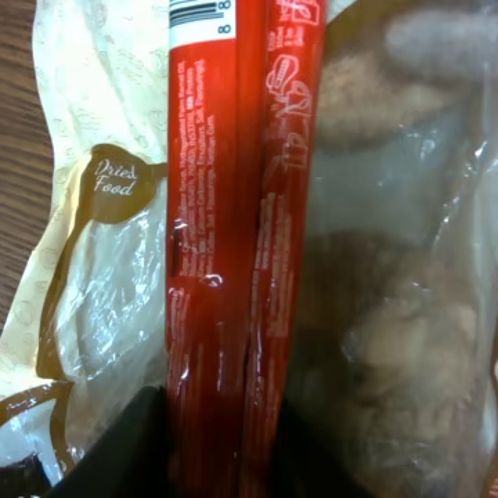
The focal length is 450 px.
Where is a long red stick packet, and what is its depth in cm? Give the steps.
Position in the image: (216, 28)
Opposite edges: (167, 247), (253, 249)
Size in pixels = √((253 − 167)² + (249 − 247)²) = 86 px
Actual size ≈ 1.5 cm
Distance = focal length × actual size / size in pixels = 450 × 1.5 / 86 = 7.8 cm
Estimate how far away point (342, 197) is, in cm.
10.2
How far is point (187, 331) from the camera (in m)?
0.077
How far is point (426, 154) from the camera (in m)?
0.096
